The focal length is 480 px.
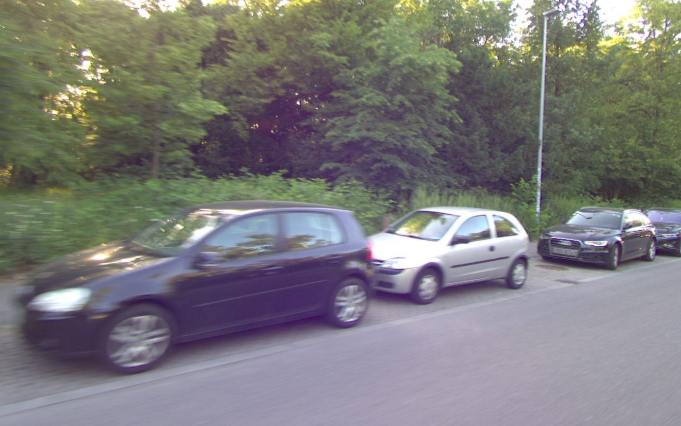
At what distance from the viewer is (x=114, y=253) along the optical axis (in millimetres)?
4851

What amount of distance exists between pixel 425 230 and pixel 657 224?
29.2 ft

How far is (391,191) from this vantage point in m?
16.1

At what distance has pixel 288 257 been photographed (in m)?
5.38

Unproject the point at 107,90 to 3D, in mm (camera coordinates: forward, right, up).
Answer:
(10975, -5351, 2707)

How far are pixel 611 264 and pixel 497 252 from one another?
17.7 ft

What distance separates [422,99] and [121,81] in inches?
390

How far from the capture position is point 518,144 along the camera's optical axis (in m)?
20.1

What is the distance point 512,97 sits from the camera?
1944 cm

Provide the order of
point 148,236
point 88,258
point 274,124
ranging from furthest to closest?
point 274,124 → point 148,236 → point 88,258

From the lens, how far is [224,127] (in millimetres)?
20746

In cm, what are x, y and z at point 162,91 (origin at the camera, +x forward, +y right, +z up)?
(1206, -448, 295)

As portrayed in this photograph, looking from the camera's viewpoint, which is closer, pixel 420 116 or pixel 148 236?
pixel 148 236

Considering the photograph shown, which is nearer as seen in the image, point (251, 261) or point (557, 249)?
point (251, 261)

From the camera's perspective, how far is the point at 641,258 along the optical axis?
13963mm

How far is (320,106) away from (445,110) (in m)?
5.62

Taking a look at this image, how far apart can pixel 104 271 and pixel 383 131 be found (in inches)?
471

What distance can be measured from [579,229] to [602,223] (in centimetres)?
61

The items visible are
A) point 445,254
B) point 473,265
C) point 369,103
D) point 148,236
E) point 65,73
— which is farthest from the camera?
point 369,103

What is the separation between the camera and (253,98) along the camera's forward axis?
17870mm

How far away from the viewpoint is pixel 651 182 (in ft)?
95.7

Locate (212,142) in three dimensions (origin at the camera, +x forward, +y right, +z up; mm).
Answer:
(20861, -5573, 2968)

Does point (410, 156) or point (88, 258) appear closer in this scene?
point (88, 258)
